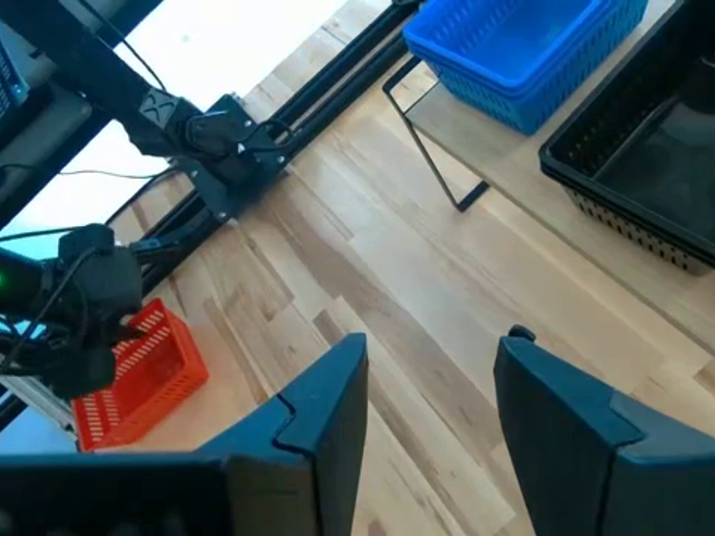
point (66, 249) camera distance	50.4 cm
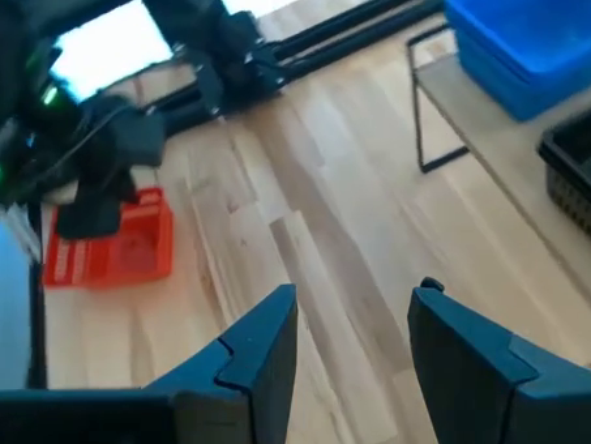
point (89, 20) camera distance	84.5 cm
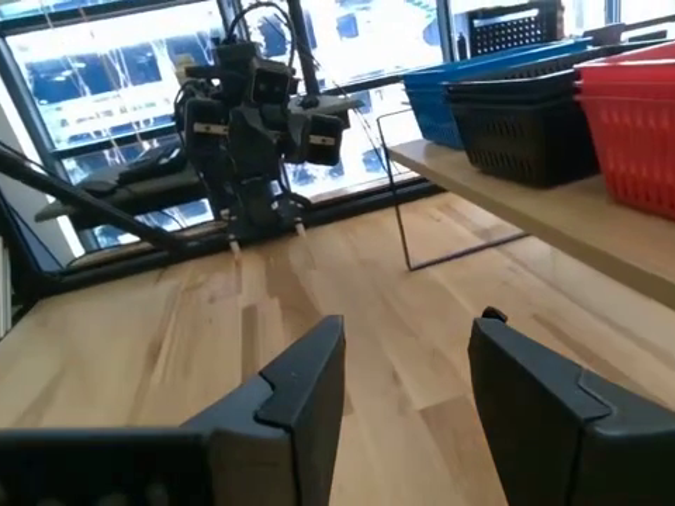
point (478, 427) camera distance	30.7 cm
